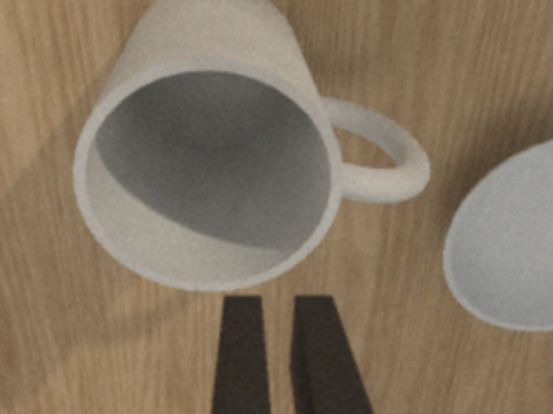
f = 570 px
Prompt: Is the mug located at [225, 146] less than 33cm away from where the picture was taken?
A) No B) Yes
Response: B) Yes

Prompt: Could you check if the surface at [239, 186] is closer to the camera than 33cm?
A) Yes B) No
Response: A) Yes

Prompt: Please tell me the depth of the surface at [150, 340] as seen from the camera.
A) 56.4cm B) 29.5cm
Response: B) 29.5cm

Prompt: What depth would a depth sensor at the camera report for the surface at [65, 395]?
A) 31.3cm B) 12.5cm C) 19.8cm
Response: A) 31.3cm

